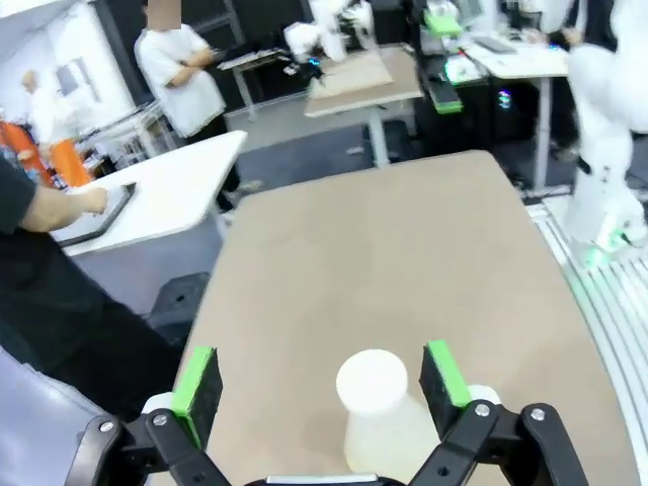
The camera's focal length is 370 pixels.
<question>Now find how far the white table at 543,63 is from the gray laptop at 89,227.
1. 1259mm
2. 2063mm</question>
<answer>2.</answer>
